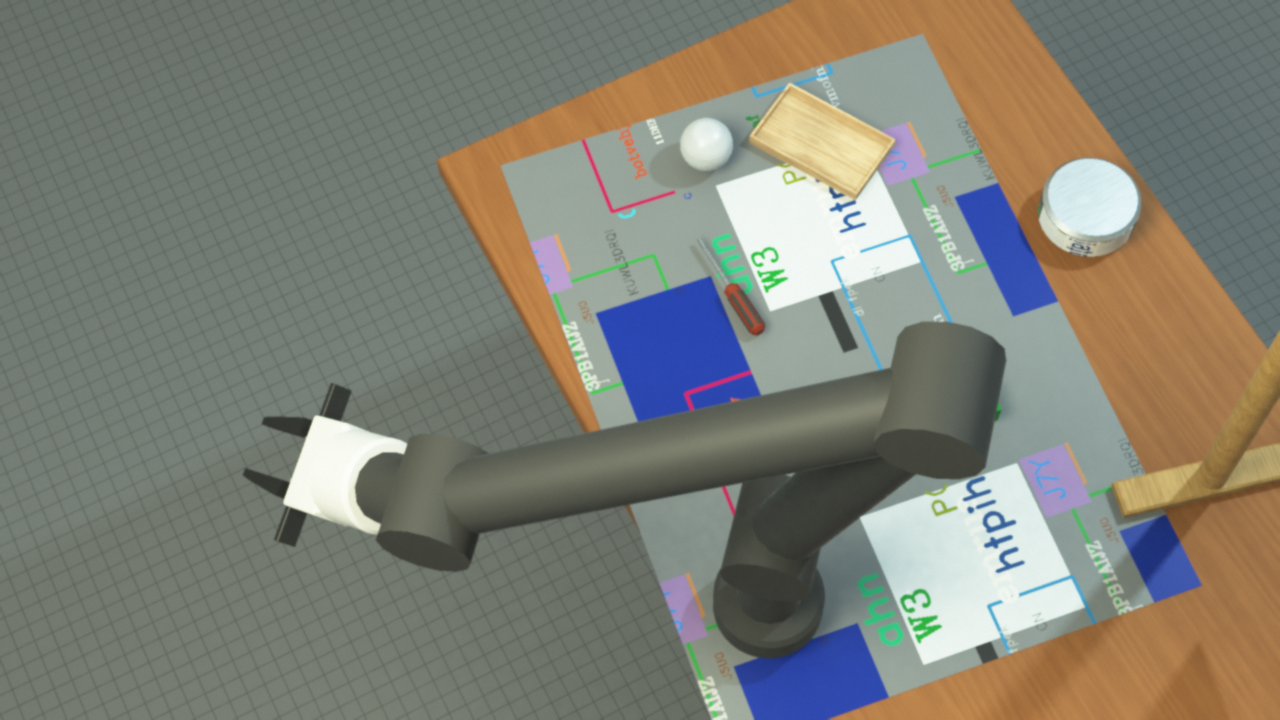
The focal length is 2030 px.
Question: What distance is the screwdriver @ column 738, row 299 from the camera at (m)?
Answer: 1.7 metres

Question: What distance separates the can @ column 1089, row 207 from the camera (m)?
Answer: 1.8 metres

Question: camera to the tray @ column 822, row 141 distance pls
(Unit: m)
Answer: 1.8 metres

